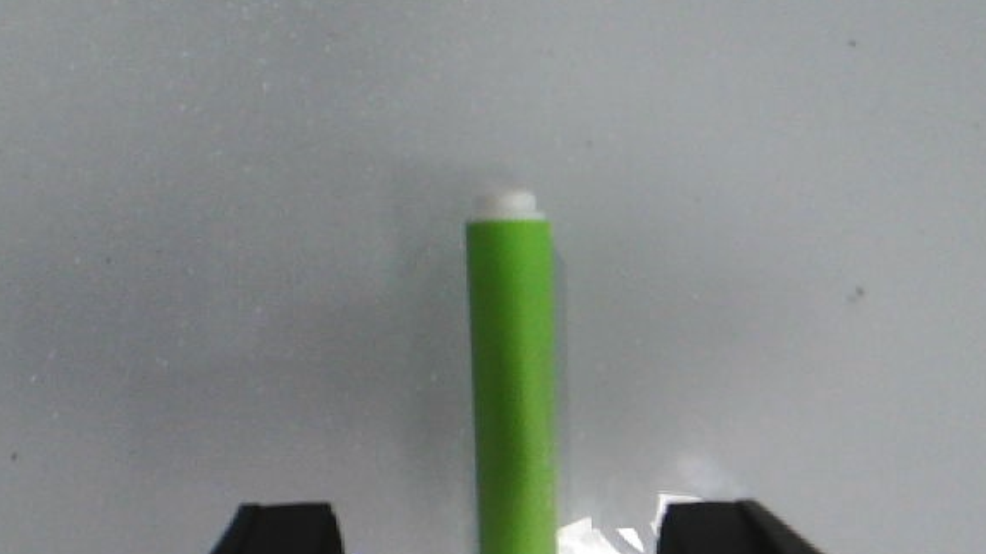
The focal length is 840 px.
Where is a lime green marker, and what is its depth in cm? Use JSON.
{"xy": [510, 252], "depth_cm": 15.6}
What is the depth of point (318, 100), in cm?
16.4
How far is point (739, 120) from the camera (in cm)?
16.5
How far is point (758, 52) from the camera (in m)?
0.164
